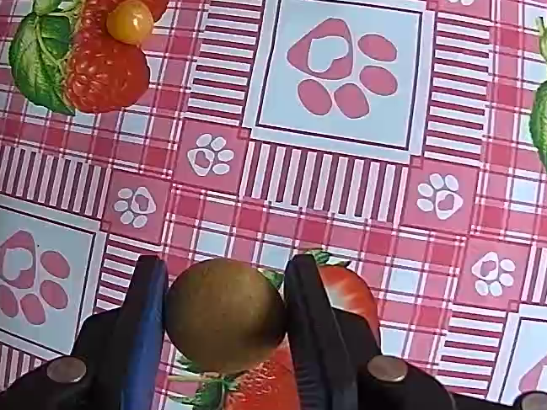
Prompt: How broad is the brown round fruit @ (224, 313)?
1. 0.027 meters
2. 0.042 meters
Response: 1.

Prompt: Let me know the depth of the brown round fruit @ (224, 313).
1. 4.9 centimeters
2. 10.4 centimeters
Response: 2.

